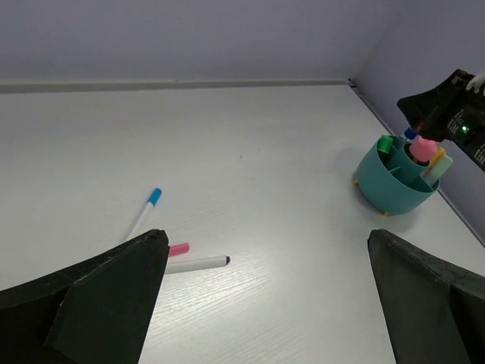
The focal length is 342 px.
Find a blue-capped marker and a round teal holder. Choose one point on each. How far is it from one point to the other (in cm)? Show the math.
Blue-capped marker: pixel (144, 213), depth ≈ 47.2 cm
Round teal holder: pixel (387, 189), depth ≈ 63.3 cm
Difference in the image plane ≈ 38.9 cm
Depth difference = 63.3 - 47.2 = 16.1 cm
Total distance = √(difference in the image plane² + depth difference²) = √(38.9² + 16.1²) = 42.1 cm
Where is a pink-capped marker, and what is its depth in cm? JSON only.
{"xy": [178, 249], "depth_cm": 46.4}
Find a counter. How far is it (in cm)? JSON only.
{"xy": [287, 141], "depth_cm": 70.2}
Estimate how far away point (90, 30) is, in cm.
53.6
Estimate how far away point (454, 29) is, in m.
0.780
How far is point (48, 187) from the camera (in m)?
0.447
